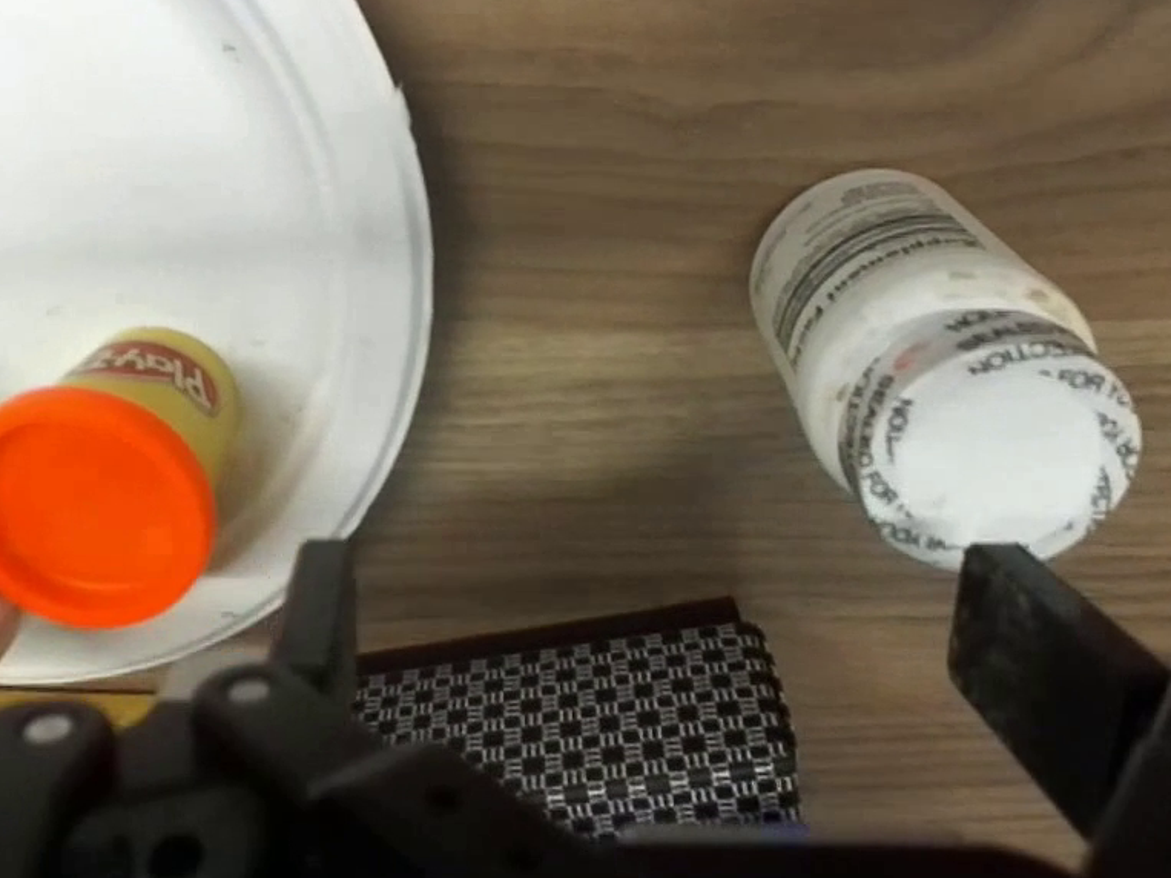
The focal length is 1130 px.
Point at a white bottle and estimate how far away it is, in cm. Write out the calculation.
Position in the image: (964, 405)
Edges: (824, 466), (1044, 278)
Size in pixels = √((1044 - 824)² + (466 - 278)²) = 289 px
Real size ≈ 4.3 cm
Distance = focal length × real size / size in pixels = 1130 × 4.3 / 289 = 16.8 cm
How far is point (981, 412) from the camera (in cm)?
16.1
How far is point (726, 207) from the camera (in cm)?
23.6
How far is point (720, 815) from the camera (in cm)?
22.9
